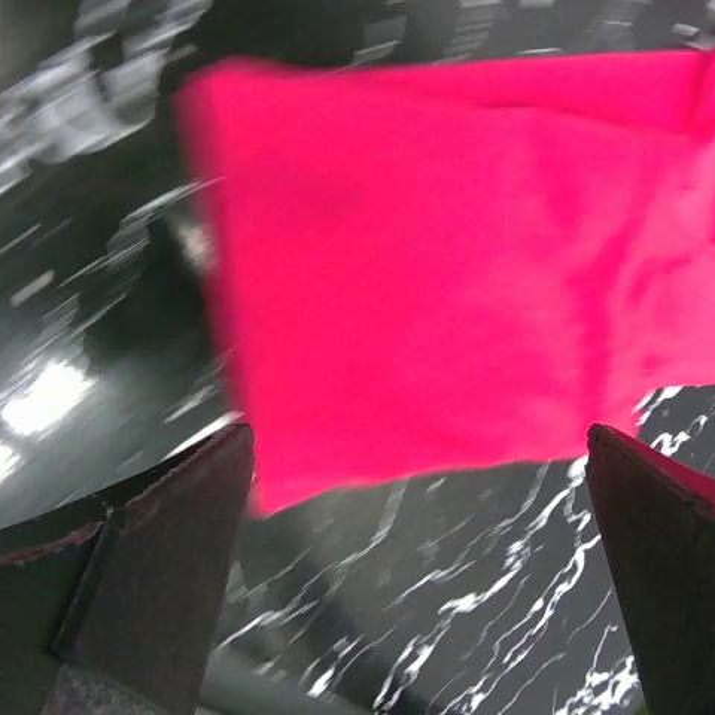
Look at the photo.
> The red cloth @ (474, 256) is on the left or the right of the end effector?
right
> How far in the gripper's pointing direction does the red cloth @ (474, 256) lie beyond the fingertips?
9.8 centimetres
